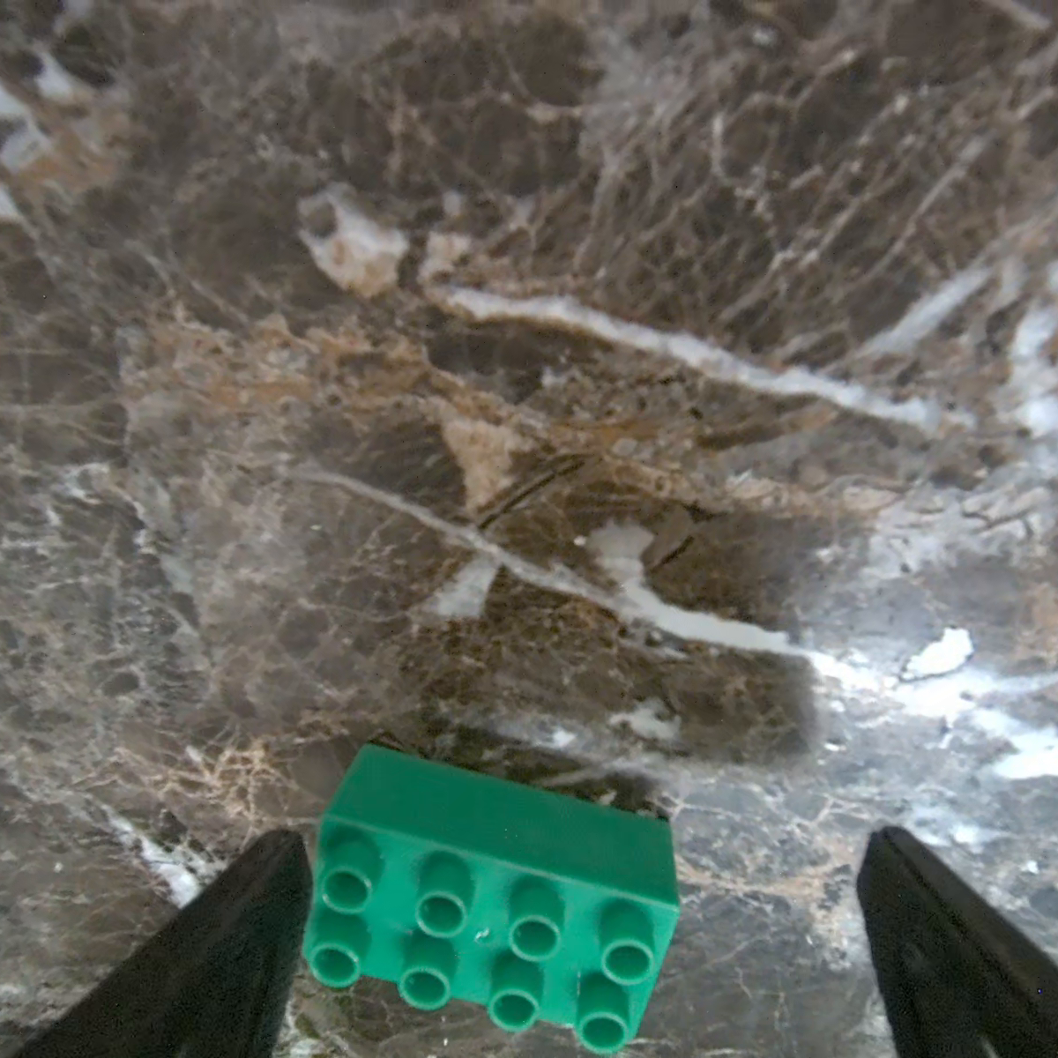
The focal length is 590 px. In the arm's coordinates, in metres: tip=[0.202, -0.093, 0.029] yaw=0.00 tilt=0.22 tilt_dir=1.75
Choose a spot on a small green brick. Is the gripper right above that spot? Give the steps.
Small green brick: at (496, 894)
Spot straight below the gripper: (583, 800)
Gap right in the image ≈ -0.014 m
Gap up in the image ≈ -0.009 m
Image right, in the arm's axes = (cos(yaw), sin(yaw)) = (cos(0.00), sin(0.00)) = (1.000, 0.000)
Image up, in the arm's axes = (-sin(yaw), cos(yaw)) = (0.000, 1.000)
Move = gap right × image right + gap up × image up = -0.014 × (1.000, 0.000) + (-0.009) × (0.000, 1.000) = (-0.014, -0.009) m
Target = tip + move = (0.202, -0.093) + (-0.014, -0.009) = (0.188, -0.102) m
Length of the move = √((-0.014)² + (-0.009)²) = 0.017 m
Lined up (within 0.02 m)? 0.017 < 0.02, so yes
